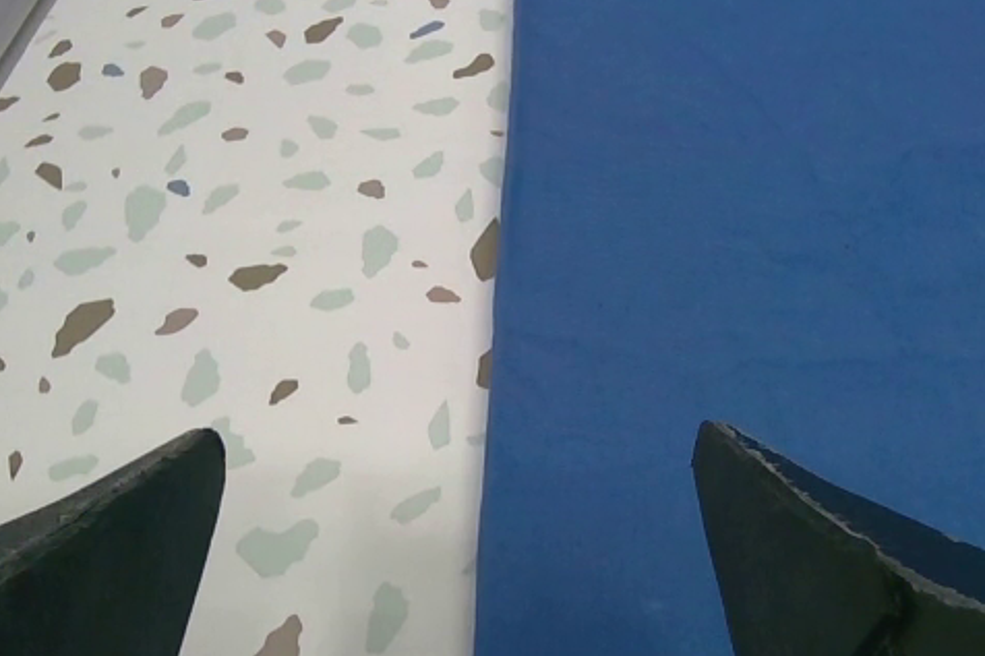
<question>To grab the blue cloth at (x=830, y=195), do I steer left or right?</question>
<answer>right</answer>
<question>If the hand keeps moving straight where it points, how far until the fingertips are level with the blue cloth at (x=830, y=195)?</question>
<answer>12.7 centimetres</answer>
